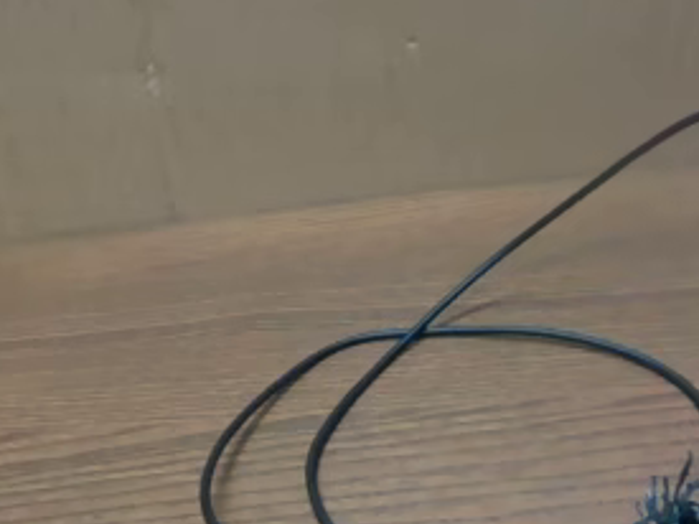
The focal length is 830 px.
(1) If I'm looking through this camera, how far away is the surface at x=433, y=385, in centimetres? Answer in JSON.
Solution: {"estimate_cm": 42.6}
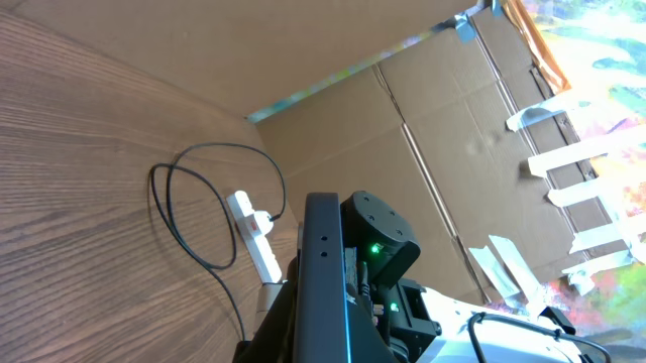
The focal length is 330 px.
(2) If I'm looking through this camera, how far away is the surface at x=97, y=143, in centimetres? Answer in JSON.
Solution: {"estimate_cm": 42.2}
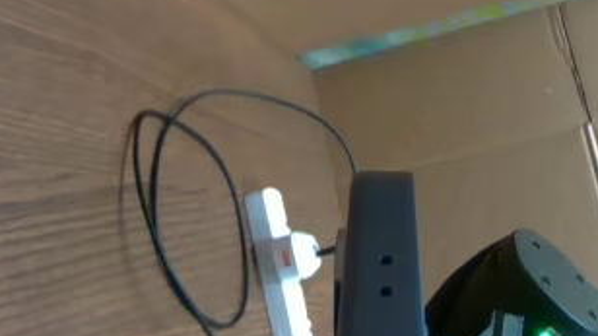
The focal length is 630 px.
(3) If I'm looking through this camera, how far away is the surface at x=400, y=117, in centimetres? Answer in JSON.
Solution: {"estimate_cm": 108.3}
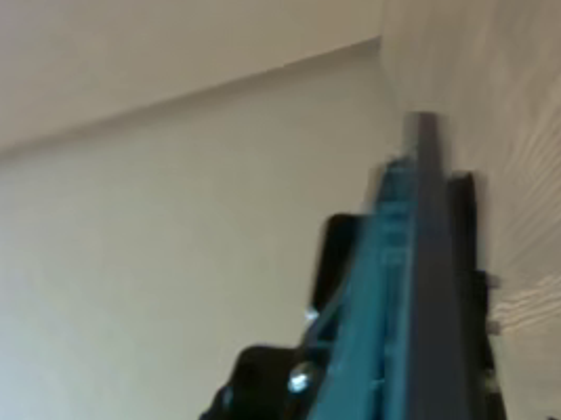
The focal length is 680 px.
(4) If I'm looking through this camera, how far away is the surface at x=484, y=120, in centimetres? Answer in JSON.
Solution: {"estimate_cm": 62.2}
